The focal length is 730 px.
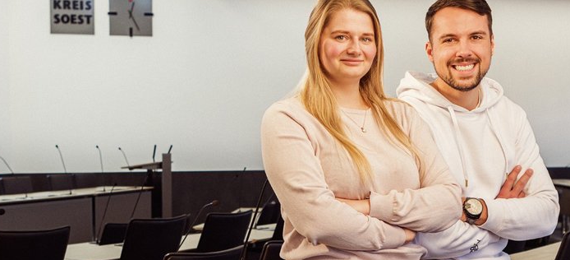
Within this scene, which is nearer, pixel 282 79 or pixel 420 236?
pixel 420 236

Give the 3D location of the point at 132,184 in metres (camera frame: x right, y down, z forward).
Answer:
(-2.34, 0.84, 11.22)

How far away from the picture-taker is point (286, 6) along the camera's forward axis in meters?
11.7

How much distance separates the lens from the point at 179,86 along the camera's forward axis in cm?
1149

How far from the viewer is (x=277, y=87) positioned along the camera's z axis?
11.8 metres

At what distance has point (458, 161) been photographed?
209cm

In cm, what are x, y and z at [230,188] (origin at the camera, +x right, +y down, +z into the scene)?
(-86, 92, 1145)

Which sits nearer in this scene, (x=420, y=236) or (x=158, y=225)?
(x=420, y=236)

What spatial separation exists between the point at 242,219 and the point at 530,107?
826 cm

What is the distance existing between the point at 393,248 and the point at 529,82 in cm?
1164

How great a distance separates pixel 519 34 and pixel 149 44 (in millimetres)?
6286

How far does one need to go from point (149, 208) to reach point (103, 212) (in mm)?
750

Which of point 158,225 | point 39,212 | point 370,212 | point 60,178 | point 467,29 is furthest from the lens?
point 60,178

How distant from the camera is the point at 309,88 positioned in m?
1.82

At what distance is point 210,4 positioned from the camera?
37.8ft

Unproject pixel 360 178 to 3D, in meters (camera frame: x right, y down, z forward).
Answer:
(0.18, 0.12, 1.75)

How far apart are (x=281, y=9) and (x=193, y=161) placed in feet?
9.24

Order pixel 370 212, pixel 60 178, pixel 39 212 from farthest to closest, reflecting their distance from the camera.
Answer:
pixel 60 178 > pixel 39 212 > pixel 370 212

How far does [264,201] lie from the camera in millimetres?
11611

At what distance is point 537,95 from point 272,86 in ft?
15.5

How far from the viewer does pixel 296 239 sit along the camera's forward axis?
5.79 feet

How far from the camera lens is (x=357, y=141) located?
179 centimetres

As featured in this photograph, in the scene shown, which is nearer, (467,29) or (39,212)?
(467,29)
